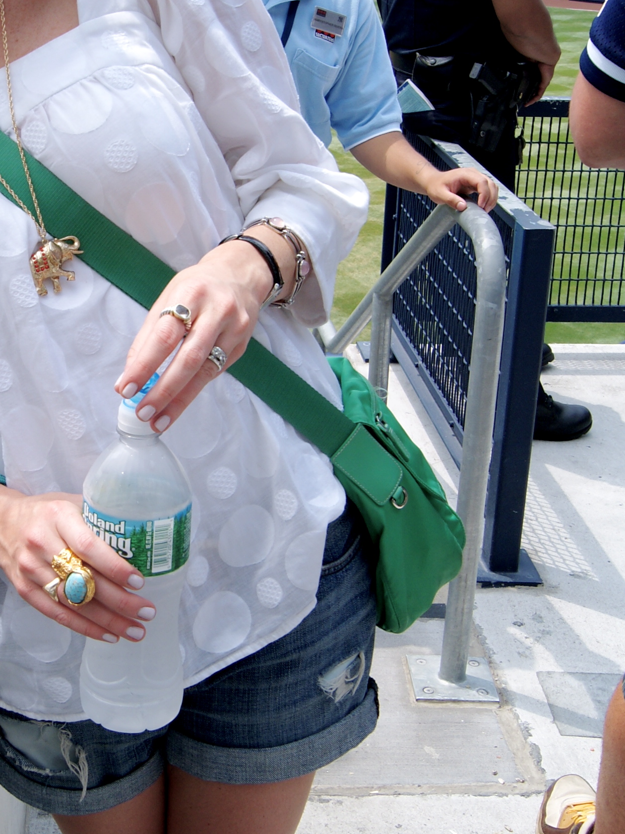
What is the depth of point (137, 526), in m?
0.928
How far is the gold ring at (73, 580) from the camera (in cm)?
92.5
